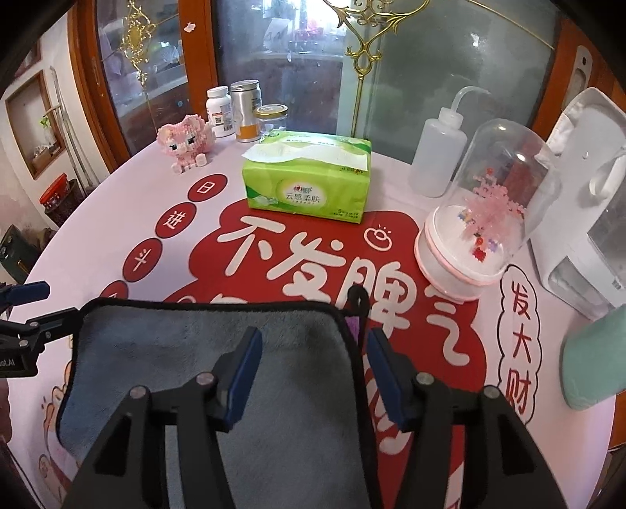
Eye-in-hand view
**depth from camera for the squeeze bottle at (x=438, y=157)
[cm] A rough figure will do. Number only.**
26

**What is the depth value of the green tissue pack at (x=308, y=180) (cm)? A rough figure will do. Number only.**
23

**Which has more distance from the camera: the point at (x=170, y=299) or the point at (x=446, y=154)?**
point at (x=446, y=154)

